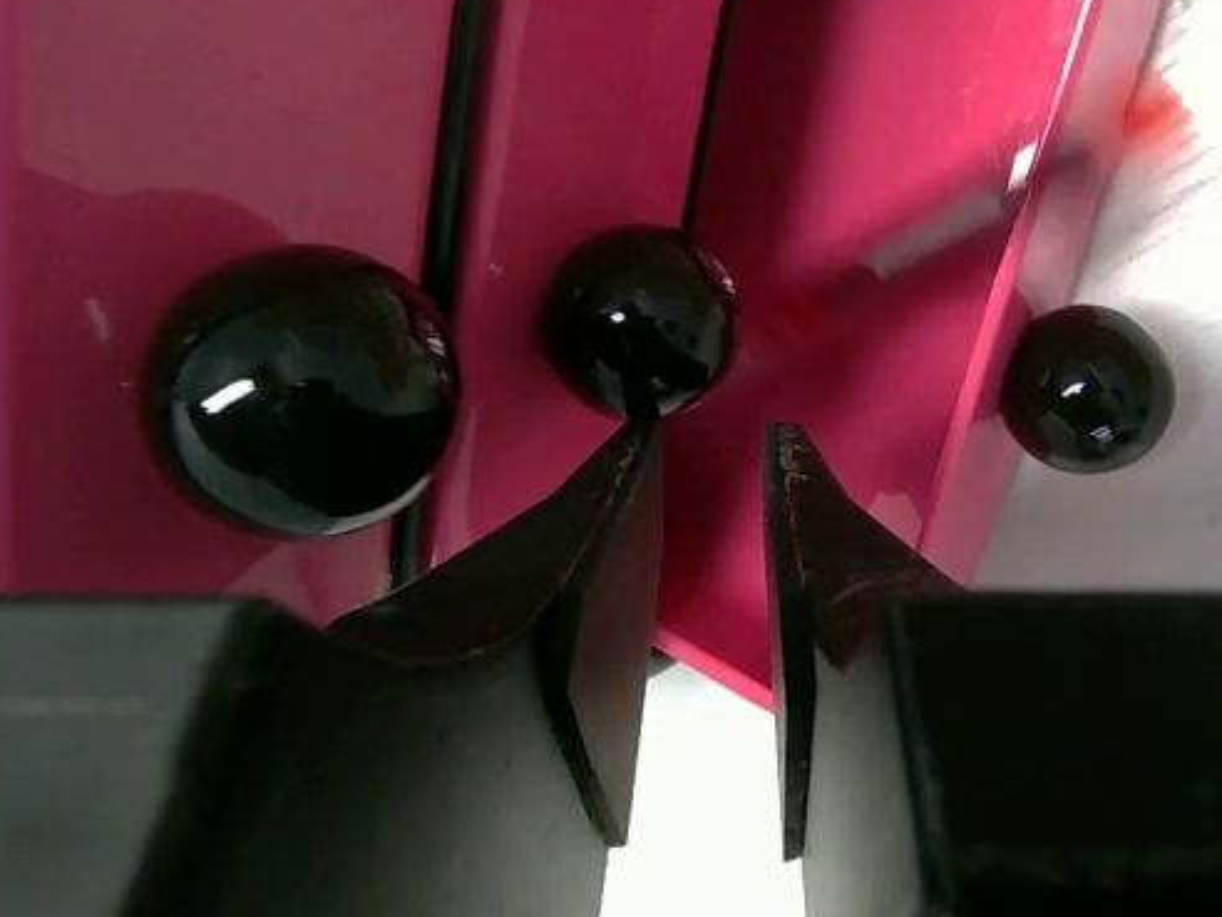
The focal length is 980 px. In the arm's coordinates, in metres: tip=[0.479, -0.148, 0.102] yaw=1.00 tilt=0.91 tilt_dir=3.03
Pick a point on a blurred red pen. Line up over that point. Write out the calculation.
Blurred red pen: pixel (967, 222)
Spot straight below the gripper: (711, 442)
Error right in the picture ~ 0.016 m
Error up in the picture ~ 0.034 m
Picture right, in the arm's axes = (cos(yaw), sin(yaw)) = (cos(1.00), sin(1.00)) = (0.540, 0.841)
Picture up, in the arm's axes = (-sin(yaw), cos(yaw)) = (-0.841, 0.540)
Move = error right * picture right + error up * picture up = 0.016 * (0.540, 0.841) + 0.034 * (-0.841, 0.540) = (-0.020, 0.032) m
Target = tip + move = (0.479, -0.148) + (-0.020, 0.032) = (0.459, -0.116) m
Length of the move = sqrt((-0.020)**2 + 0.032**2) = 0.038 m
Lined up to begin with (within 0.02 m)? 0.038 >= 0.02, so no
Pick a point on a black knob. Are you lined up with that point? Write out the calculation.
Black knob: pixel (639, 319)
Spot straight below the gripper: (711, 442)
Error right in the picture ~ -0.005 m
Error up in the picture ~ 0.019 m
Picture right, in the arm's axes = (cos(yaw), sin(yaw)) = (cos(1.00), sin(1.00)) = (0.540, 0.841)
Picture up, in the arm's axes = (-sin(yaw), cos(yaw)) = (-0.841, 0.540)
Move = error right * picture right + error up * picture up = -0.005 * (0.540, 0.841) + 0.019 * (-0.841, 0.540) = (-0.019, 0.006) m
Target = tip + move = (0.479, -0.148) + (-0.019, 0.006) = (0.460, -0.142) m
Length of the move = sqrt((-0.019)**2 + 0.006**2) = 0.01992 m
Lined up (within 0.02 m)? 0.01992 < 0.02, so yes
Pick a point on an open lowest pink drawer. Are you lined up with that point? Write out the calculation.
Open lowest pink drawer: pixel (940, 26)
Spot straight below the gripper: (711, 442)
Error right in the picture ~ 0.011 m
Error up in the picture ~ 0.074 m
Picture right, in the arm's axes = (cos(yaw), sin(yaw)) = (cos(1.00), sin(1.00)) = (0.540, 0.841)
Picture up, in the arm's axes = (-sin(yaw), cos(yaw)) = (-0.841, 0.540)
Move = error right * picture right + error up * picture up = 0.011 * (0.540, 0.841) + 0.074 * (-0.841, 0.540) = (-0.056, 0.049) m
Target = tip + move = (0.479, -0.148) + (-0.056, 0.049) = (0.423, -0.099) m
Length of the move = sqrt((-0.056)**2 + 0.049**2) = 0.074 m
Lined up (within 0.02 m)? 0.074 >= 0.02, so no
